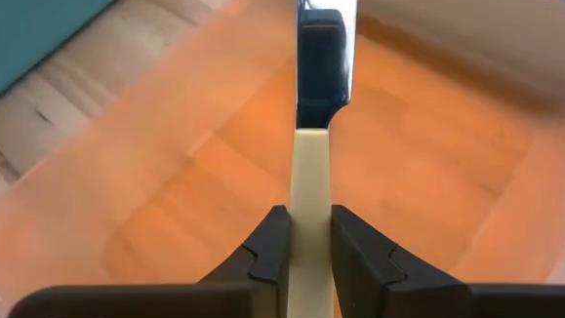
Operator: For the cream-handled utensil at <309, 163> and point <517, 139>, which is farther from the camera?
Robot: point <517, 139>
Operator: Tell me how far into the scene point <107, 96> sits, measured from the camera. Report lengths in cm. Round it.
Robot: around 25 centimetres
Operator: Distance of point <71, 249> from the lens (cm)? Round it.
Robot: around 18 centimetres
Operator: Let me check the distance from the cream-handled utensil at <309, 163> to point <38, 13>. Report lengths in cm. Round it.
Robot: around 27 centimetres
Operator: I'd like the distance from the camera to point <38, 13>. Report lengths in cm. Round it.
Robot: around 25 centimetres
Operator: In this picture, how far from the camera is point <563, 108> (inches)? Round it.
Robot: around 7 inches
